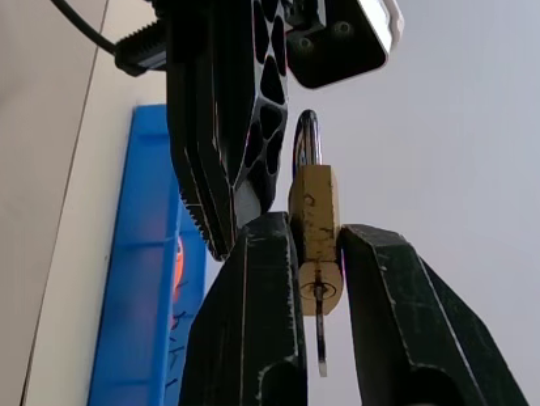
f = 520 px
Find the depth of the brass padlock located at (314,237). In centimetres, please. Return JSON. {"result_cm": 10.2}
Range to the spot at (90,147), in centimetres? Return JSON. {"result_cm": 38.4}
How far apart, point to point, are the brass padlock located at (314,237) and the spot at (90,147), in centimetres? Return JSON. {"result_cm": 31.9}
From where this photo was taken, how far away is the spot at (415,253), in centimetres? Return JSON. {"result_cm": 8.3}
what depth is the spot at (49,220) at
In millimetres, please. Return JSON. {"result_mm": 310}
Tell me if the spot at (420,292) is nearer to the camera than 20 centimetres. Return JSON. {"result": true}
